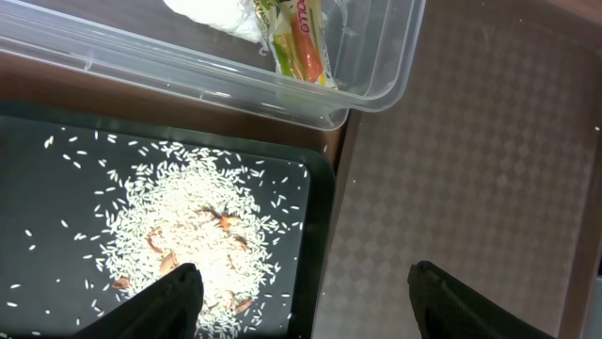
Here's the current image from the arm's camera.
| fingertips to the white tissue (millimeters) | 53 to the left, 76 up and 172 forward |
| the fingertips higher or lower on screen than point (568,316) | higher |
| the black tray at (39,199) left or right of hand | left |
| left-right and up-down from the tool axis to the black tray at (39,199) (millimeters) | 193 to the left and 44 down |
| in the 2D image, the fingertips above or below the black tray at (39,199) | below |
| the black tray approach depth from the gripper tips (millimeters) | 118 |
